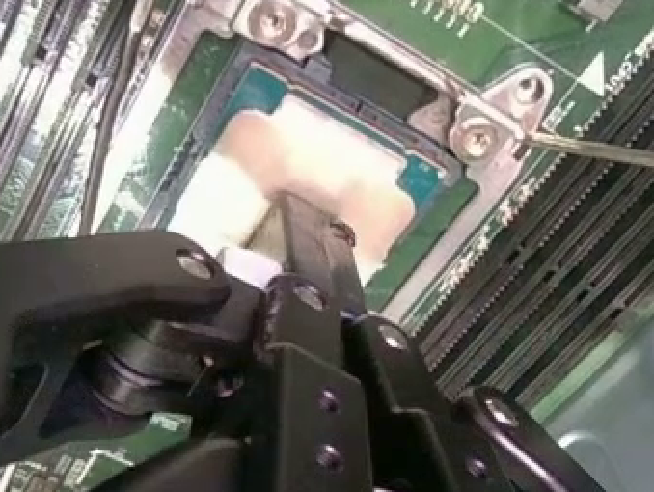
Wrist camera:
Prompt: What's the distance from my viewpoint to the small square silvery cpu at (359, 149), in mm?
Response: Its depth is about 155 millimetres.

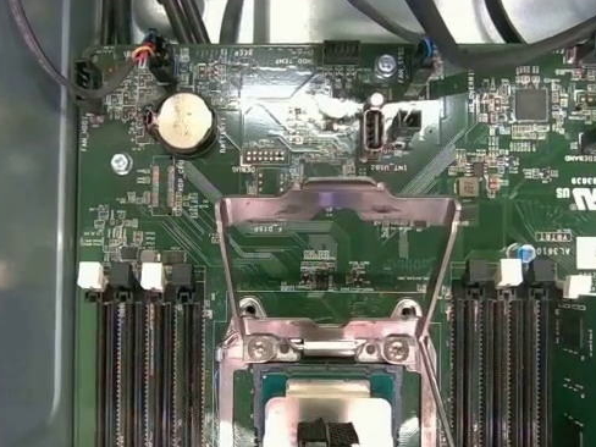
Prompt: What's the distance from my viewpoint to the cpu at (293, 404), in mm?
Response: Its depth is about 161 millimetres.

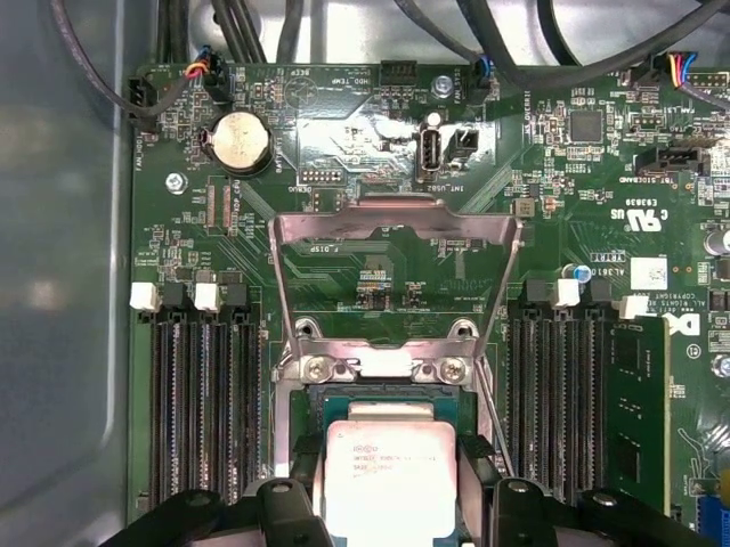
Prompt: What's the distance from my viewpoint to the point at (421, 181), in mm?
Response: Its depth is about 161 millimetres.

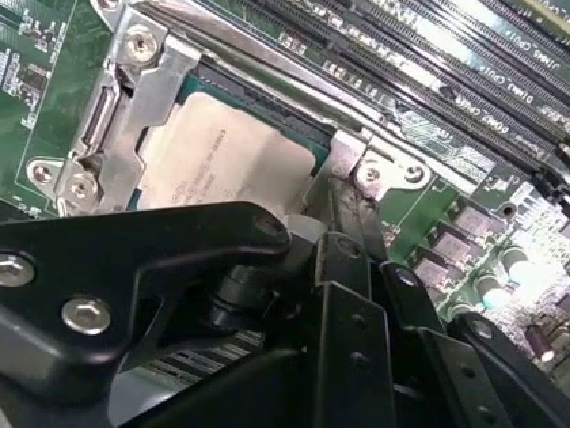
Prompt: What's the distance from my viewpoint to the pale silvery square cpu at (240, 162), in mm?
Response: Its depth is about 152 millimetres.

